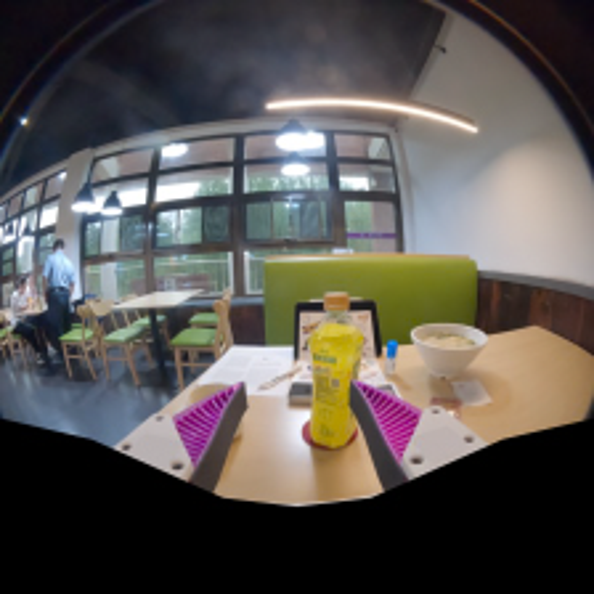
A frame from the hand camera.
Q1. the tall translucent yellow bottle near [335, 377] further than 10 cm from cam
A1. Yes.

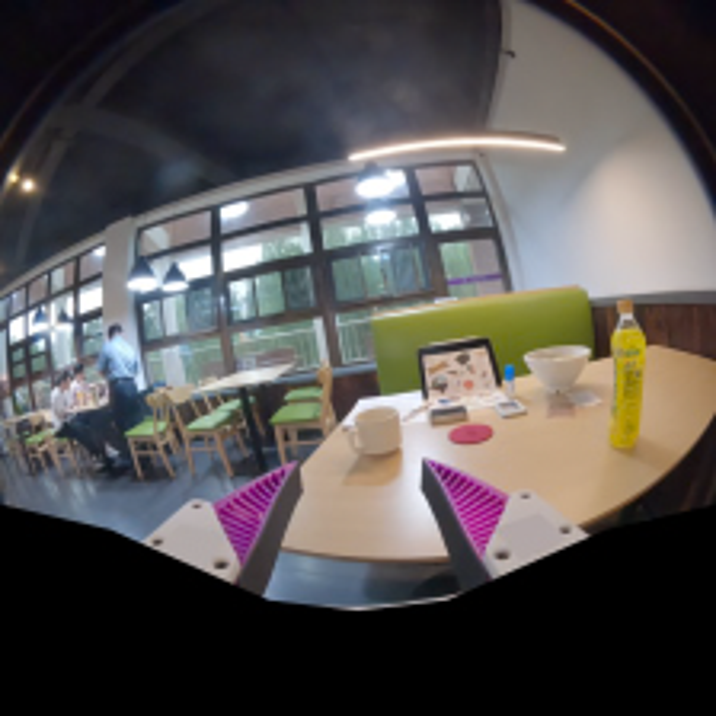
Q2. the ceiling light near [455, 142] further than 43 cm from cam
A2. Yes.

